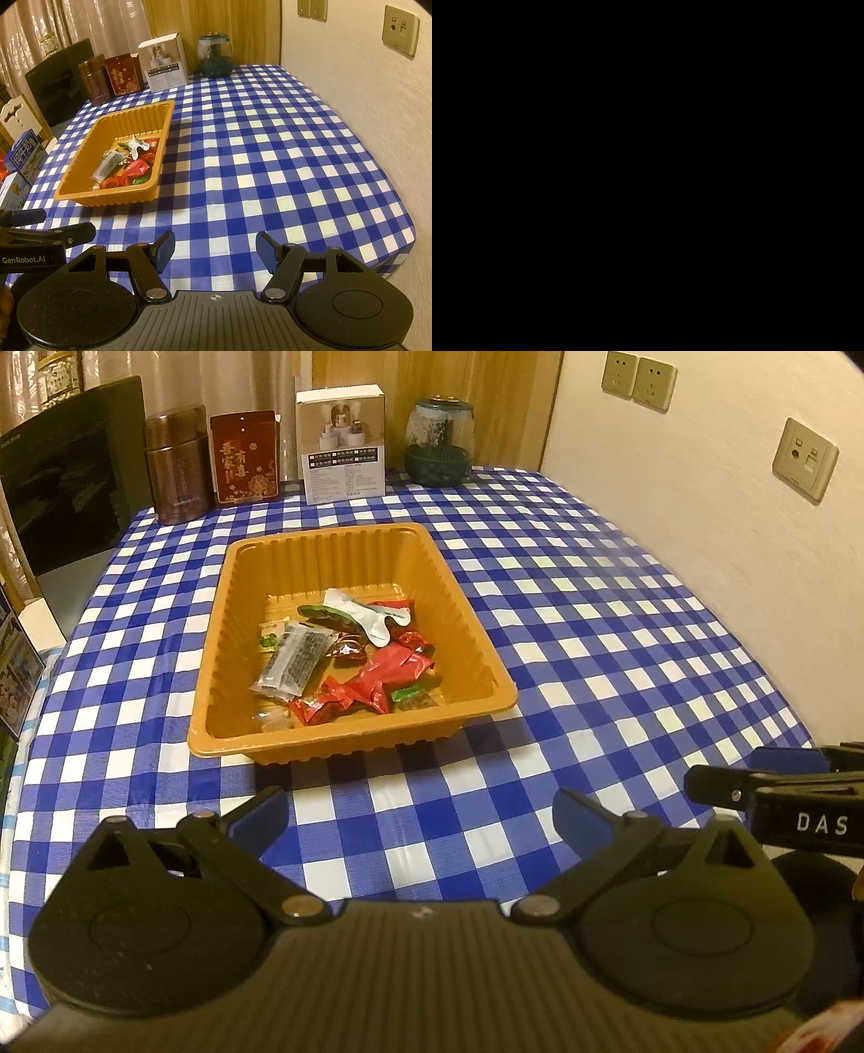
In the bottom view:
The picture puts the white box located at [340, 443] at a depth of 0.532 metres.
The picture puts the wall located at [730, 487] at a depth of 0.390 metres.
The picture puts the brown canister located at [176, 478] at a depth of 0.487 metres.
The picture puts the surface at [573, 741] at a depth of 0.319 metres.
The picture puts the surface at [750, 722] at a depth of 0.346 metres.
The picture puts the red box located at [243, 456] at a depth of 0.523 metres.
